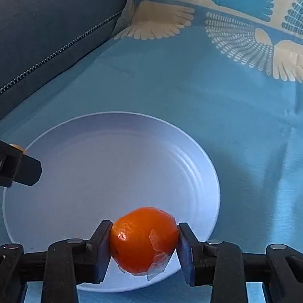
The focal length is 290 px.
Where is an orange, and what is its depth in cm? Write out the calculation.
Location: (144, 238)
Endpoints: (144, 206), (144, 275)
Apparent span = 275 - 206 = 69 px
Physical span ≈ 3.1 cm
Distance from the camera = focal length × physical span / apparent span = 290 × 3.1 / 69 = 13.0 cm
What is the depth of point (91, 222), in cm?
25.3
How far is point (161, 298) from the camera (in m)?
0.212
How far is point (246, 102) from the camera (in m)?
0.374
